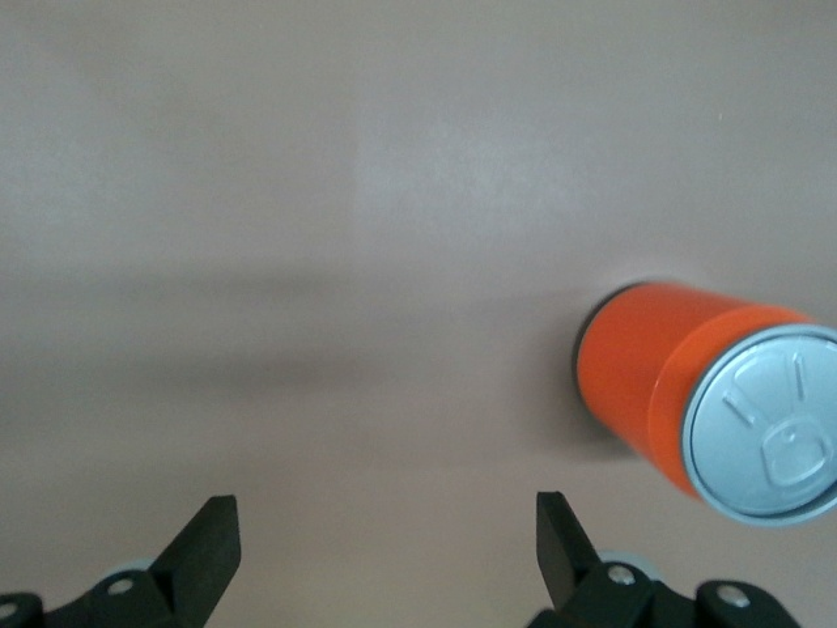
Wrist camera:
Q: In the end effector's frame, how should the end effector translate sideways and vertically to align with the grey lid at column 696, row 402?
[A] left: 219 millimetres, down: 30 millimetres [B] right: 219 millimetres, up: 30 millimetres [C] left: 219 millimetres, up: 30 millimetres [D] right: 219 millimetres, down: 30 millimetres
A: D
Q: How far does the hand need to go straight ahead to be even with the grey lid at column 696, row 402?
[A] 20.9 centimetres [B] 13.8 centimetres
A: A
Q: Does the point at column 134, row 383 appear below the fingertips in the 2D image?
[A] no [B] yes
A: A
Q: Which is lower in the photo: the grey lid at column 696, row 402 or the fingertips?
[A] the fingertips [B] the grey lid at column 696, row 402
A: A
